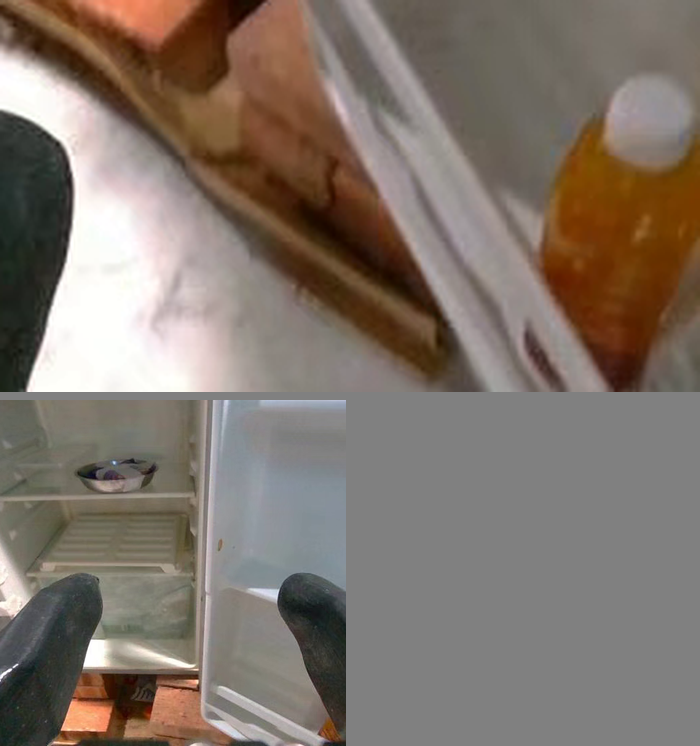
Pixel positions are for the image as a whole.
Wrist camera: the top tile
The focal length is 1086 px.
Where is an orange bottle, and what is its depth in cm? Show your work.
Position in the image: (623, 221)
Opposite edges: (551, 195), (687, 252)
Size in pixels = sqrt((687 - 551)^2 + (252 - 195)^2) = 147 px
Real size ≈ 5.4 cm
Depth = focal length * real size / size in pixels = 1086 * 5.4 / 147 = 39.9 cm
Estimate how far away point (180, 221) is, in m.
0.916
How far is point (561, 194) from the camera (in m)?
0.413
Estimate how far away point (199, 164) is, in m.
0.858
